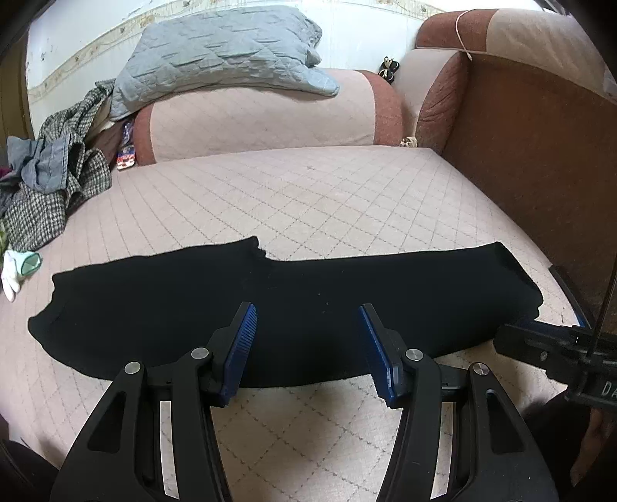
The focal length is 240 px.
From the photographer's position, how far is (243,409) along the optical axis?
14.1 cm

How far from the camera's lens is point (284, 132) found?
0.548 meters

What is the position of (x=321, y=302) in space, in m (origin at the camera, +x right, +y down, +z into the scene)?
(0.013, 0.042, 0.194)

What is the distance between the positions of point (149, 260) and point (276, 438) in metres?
0.209

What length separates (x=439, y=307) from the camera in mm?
184

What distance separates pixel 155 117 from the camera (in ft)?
1.591

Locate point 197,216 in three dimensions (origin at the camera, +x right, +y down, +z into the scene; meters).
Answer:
(-0.158, -0.051, 0.321)

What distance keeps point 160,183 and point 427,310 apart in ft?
1.654

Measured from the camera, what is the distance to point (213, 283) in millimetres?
202

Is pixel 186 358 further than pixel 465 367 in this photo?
No

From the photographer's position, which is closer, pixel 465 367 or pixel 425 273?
pixel 465 367

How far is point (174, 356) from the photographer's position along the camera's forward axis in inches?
5.96

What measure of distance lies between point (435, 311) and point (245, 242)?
0.644 feet

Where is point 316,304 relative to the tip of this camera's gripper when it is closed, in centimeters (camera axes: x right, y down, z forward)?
(1.0, 0.9, 6.2)

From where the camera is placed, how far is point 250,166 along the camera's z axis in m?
0.440

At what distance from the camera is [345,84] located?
512 mm

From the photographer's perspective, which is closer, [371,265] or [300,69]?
[371,265]

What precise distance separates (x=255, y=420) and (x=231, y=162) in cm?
47.0

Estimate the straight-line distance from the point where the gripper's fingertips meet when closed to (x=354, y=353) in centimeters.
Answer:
6.6

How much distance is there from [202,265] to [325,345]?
136 millimetres

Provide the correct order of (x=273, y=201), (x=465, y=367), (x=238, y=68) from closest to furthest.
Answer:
(x=465, y=367), (x=273, y=201), (x=238, y=68)

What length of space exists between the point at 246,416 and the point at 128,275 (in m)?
0.182

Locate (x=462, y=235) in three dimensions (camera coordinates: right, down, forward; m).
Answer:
(0.228, -0.024, 0.290)

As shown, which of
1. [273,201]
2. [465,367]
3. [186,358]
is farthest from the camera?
[273,201]

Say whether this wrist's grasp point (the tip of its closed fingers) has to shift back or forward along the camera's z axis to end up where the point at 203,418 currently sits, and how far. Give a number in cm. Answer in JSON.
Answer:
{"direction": "back", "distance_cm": 8.2}

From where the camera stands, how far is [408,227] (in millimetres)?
300

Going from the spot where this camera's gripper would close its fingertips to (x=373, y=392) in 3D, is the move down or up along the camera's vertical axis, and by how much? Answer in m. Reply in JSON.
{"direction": "down", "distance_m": 0.072}
